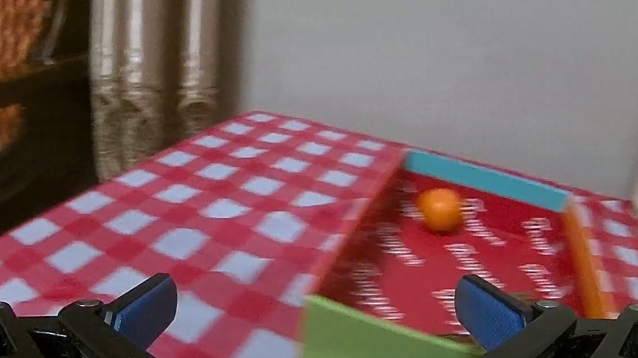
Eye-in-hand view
### In the real world, how wide is the orange located at (x=439, y=207)?
It's about 0.036 m across.

### I want to know how far the orange located at (x=439, y=207) is from the camera.
0.351 m.

